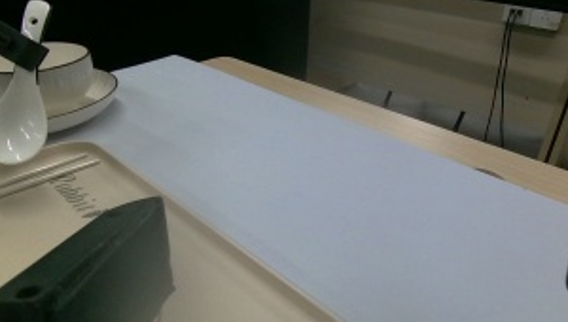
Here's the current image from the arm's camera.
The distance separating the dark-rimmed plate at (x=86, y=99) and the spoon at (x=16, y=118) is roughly 0.176 metres.
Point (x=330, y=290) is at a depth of 0.271 metres.
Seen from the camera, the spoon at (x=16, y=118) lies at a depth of 0.352 metres.
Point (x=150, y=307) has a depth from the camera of 0.081 metres.
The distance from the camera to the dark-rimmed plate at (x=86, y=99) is 0.522 metres.
